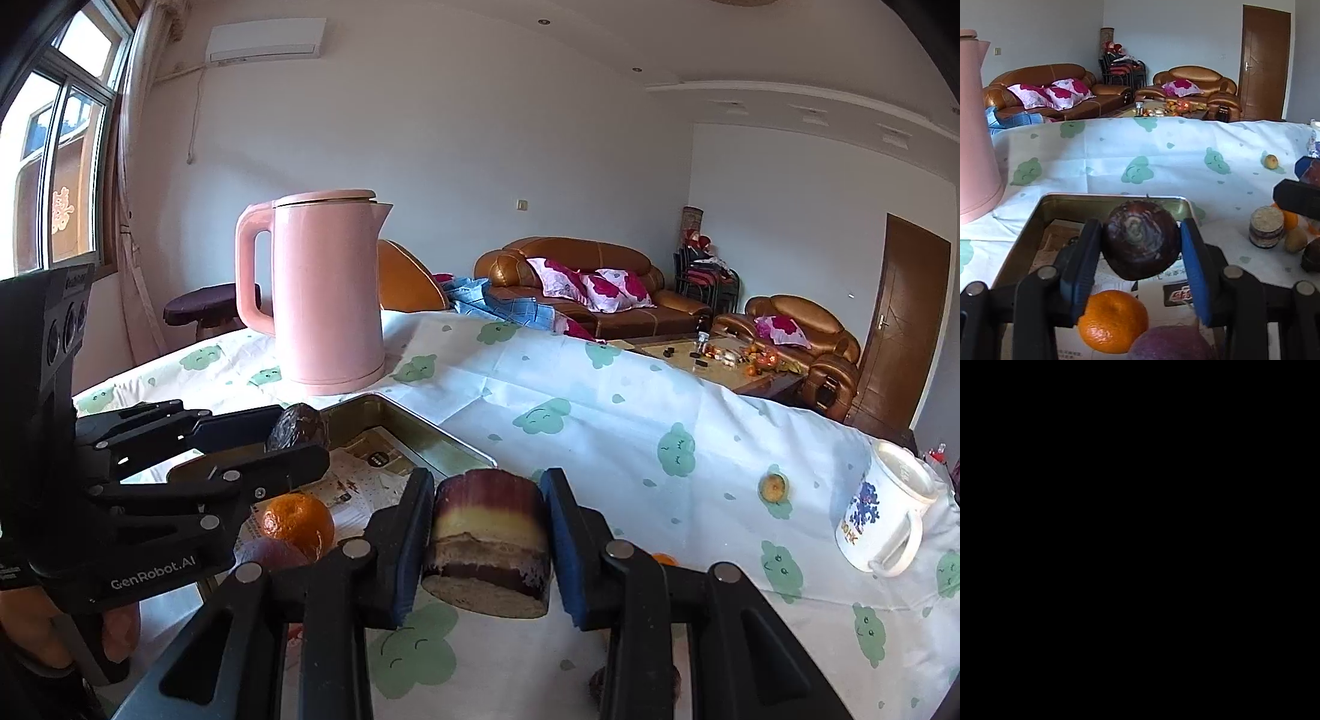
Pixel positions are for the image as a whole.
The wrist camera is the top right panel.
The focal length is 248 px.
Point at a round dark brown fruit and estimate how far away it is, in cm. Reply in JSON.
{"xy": [1138, 231], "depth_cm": 11.1}
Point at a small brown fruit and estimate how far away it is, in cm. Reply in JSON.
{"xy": [1295, 240], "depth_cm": 21.6}
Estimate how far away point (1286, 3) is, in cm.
309.9
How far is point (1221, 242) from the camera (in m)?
0.244
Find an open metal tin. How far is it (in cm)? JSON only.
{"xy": [1050, 210], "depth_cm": 24.5}
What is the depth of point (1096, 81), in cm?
385.3
